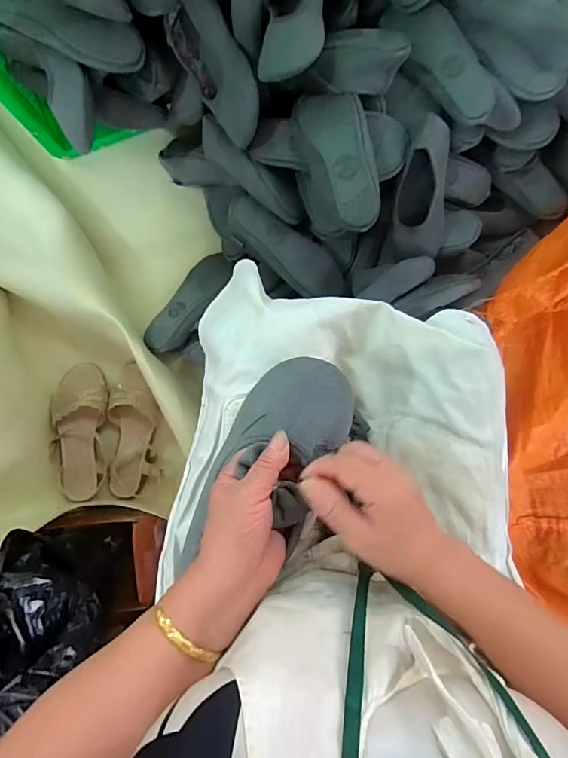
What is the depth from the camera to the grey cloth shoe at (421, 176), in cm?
71.7
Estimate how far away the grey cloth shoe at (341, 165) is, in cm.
67.6
